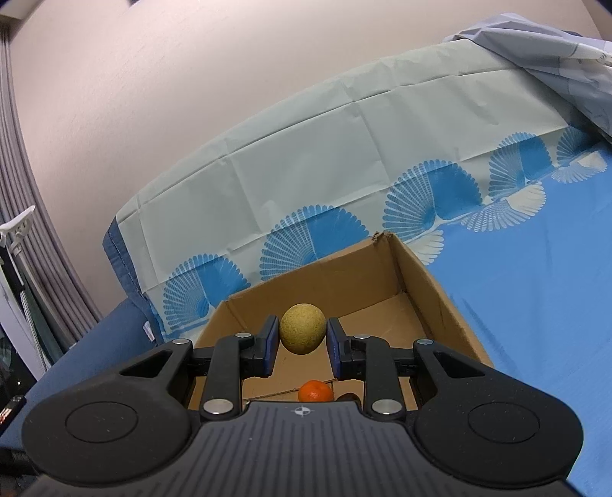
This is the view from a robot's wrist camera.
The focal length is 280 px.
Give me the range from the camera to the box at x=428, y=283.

That's 9.7 inches.

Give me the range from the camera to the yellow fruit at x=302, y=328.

That's 5.3 inches.

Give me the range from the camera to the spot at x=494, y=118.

That's 21.6 inches.

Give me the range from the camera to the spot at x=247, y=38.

That's 26.6 inches.

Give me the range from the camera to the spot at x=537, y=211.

That's 17.1 inches.

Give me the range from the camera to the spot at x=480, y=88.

That's 21.4 inches.

